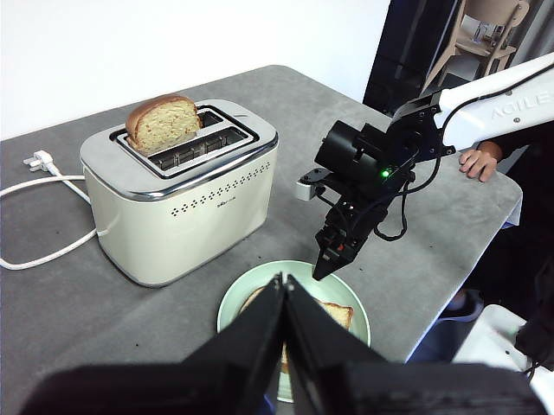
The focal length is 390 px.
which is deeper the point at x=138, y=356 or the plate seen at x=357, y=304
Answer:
The plate seen at x=357, y=304
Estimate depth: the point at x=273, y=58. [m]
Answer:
1.209 m
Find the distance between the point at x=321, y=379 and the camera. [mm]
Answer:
72 mm
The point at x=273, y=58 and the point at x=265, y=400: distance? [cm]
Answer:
122.4 cm
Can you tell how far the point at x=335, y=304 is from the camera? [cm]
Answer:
55.8 cm
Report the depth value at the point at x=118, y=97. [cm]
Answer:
88.1 cm
